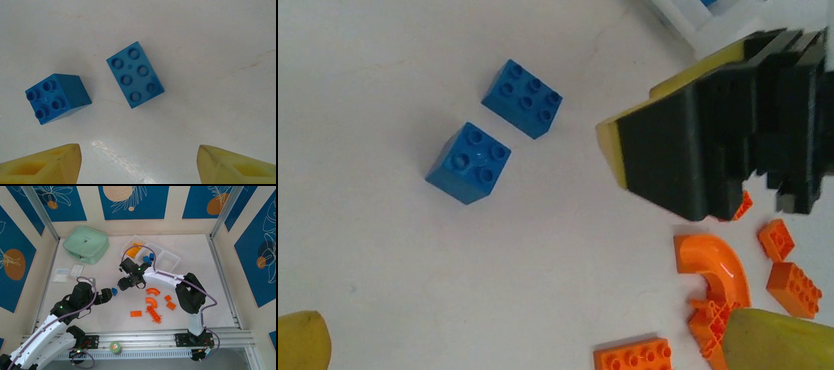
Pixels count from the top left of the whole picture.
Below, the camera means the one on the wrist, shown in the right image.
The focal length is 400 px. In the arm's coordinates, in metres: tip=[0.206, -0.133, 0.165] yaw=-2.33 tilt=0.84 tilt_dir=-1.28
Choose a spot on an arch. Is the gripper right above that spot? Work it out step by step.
Arch: at (712, 264)
Spot straight below the gripper: (395, 306)
Gap right in the image ≈ 0.252 m
Gap up in the image ≈ 0.027 m
Image right, in the arm's axes = (cos(yaw), sin(yaw)) = (cos(-2.33), sin(-2.33)) = (-0.688, -0.725)
Image up, in the arm's axes = (-sin(yaw), cos(yaw)) = (0.725, -0.688)
Move = gap right · image right + gap up · image up = 0.252 · (-0.688, -0.725) + 0.027 · (0.725, -0.688) = (-0.154, -0.201) m
Goal = tip + move = (0.206, -0.133) + (-0.154, -0.201) = (0.052, -0.334) m
Length of the move = √((-0.154)² + (-0.201)²) = 0.253 m
Lined up (within 0.02 m)? 0.253 ≥ 0.02, so no
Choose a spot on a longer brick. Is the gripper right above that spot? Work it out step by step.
Longer brick: at (523, 97)
Spot straight below the gripper: (395, 306)
Gap right in the image ≈ 0.069 m
Gap up in the image ≈ 0.133 m
Image right, in the arm's axes = (cos(yaw), sin(yaw)) = (cos(-2.33), sin(-2.33)) = (-0.688, -0.725)
Image up, in the arm's axes = (-sin(yaw), cos(yaw)) = (0.725, -0.688)
Move = gap right · image right + gap up · image up = 0.069 · (-0.688, -0.725) + 0.133 · (0.725, -0.688) = (0.049, -0.142) m
Goal = tip + move = (0.206, -0.133) + (0.049, -0.142) = (0.255, -0.275) m
Length of the move = √(0.049² + (-0.142)²) = 0.150 m
Lined up (within 0.02 m)? 0.150 ≥ 0.02, so no
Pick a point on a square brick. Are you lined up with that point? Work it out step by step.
Square brick: at (469, 163)
Spot straight below the gripper: (395, 306)
Gap right in the image ≈ 0.026 m
Gap up in the image ≈ 0.076 m
Image right, in the arm's axes = (cos(yaw), sin(yaw)) = (cos(-2.33), sin(-2.33)) = (-0.688, -0.725)
Image up, in the arm's axes = (-sin(yaw), cos(yaw)) = (0.725, -0.688)
Move = gap right · image right + gap up · image up = 0.026 · (-0.688, -0.725) + 0.076 · (0.725, -0.688) = (0.037, -0.071) m
Goal = tip + move = (0.206, -0.133) + (0.037, -0.071) = (0.243, -0.204) m
Length of the move = √(0.037² + (-0.071)²) = 0.080 m
Lined up (within 0.02 m)? 0.080 ≥ 0.02, so no
